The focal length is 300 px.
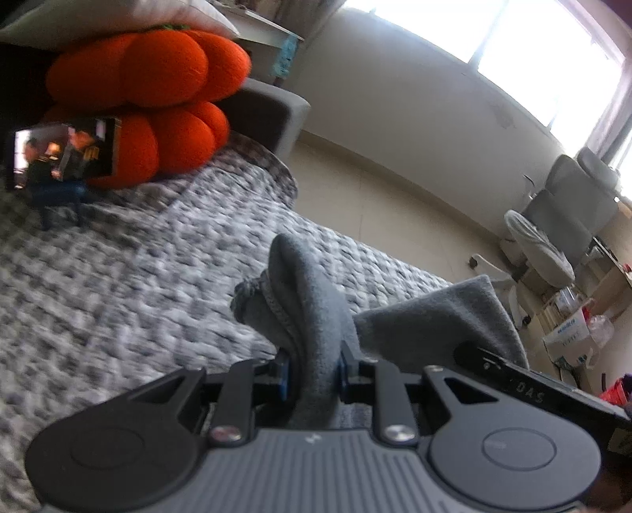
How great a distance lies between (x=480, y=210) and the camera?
6.934ft

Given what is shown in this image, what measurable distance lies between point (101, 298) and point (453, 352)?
0.330 m

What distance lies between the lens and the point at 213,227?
0.358m

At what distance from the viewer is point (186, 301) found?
27.7 centimetres

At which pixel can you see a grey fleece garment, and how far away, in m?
(312, 300), 0.137 m

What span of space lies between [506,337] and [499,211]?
241.3cm

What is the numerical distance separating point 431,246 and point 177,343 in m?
1.664

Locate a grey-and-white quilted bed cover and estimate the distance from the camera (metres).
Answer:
(130, 284), 0.264 metres

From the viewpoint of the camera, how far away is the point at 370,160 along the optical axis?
2.080 meters

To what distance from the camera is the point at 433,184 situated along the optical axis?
2.087m

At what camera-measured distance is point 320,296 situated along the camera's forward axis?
0.138 m

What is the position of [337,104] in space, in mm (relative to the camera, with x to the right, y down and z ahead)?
(182, -1246, 1859)

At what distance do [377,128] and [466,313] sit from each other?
2080 mm

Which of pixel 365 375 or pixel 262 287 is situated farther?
pixel 262 287

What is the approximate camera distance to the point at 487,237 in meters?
2.194

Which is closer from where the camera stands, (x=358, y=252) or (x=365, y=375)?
(x=365, y=375)

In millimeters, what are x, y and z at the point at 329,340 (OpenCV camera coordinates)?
(7, 27, 125)

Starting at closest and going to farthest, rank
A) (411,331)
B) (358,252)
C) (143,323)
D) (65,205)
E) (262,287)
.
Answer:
(262,287)
(411,331)
(143,323)
(65,205)
(358,252)

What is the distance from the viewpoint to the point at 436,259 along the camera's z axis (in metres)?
1.573
